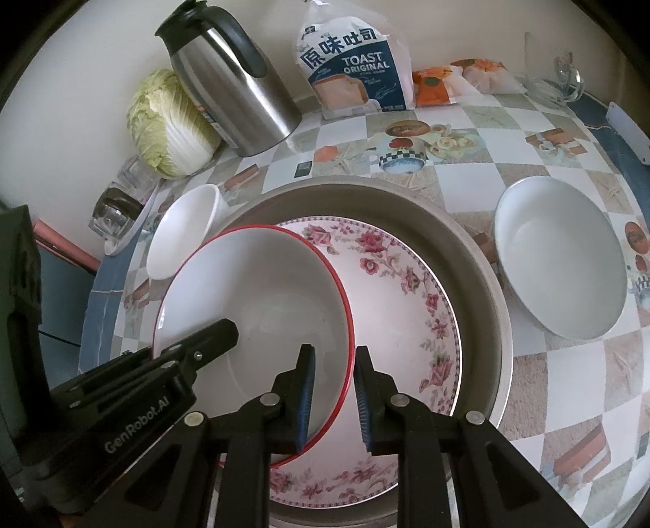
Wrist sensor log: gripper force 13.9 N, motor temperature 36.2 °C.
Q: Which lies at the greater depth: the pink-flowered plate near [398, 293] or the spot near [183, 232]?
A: the spot near [183, 232]
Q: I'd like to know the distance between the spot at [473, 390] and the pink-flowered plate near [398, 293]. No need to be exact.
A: 71 millimeters
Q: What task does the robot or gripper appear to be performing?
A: It appears to be moving a red-rimmed bowl into or out of a metal basin.
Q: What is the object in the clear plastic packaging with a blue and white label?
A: A loaf of toast bread
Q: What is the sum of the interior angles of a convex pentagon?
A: The interior angles of a convex pentagon sum to 540 degrees.
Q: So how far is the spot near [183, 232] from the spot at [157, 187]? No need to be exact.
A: 303 millimeters
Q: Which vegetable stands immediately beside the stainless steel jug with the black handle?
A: A head of cabbage
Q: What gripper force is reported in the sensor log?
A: 13.9 N
